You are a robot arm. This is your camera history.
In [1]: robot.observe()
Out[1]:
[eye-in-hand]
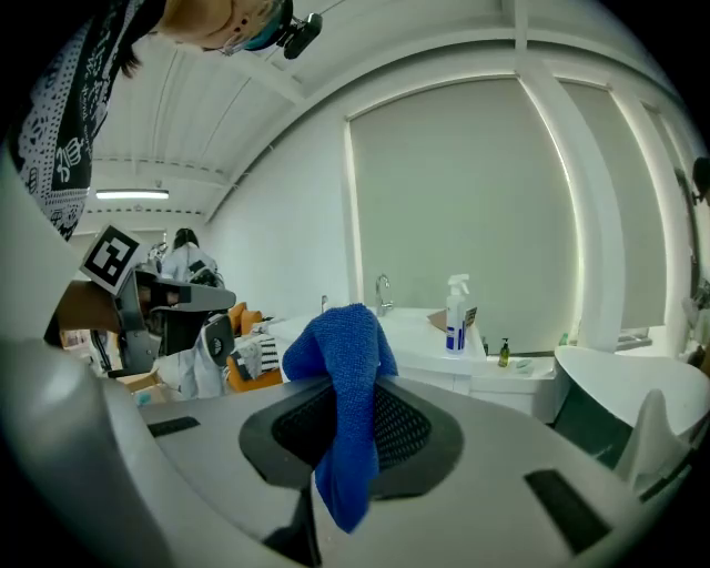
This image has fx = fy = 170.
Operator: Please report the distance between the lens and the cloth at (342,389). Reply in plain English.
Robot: It's about 8.2 centimeters away.
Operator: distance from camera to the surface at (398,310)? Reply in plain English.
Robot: It's roughly 98.0 centimeters from the lens.
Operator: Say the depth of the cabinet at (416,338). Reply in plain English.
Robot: The depth is 59.9 centimeters.
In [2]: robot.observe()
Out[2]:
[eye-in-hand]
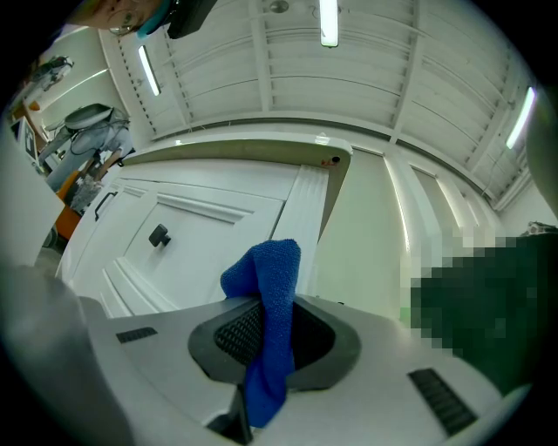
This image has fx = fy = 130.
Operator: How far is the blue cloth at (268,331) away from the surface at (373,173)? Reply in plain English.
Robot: Roughly 172.3 centimeters.
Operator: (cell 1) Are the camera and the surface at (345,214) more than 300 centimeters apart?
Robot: no
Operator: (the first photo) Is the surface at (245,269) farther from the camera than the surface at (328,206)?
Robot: yes
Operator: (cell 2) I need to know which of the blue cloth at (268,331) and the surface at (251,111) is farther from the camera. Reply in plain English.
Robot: The surface at (251,111) is further away.
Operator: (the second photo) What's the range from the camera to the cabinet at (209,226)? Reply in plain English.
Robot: Depth: 16.5 centimeters.
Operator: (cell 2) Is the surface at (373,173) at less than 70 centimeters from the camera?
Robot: no
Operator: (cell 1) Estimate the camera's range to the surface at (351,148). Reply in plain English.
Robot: The depth is 121.4 centimeters.
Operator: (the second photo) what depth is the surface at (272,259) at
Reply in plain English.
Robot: Roughly 9.1 centimeters from the viewpoint.
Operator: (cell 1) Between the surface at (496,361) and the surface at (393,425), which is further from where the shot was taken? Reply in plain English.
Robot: Farther: the surface at (496,361)
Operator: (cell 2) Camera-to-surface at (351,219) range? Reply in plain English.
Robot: The surface at (351,219) sits about 93.0 centimeters away.
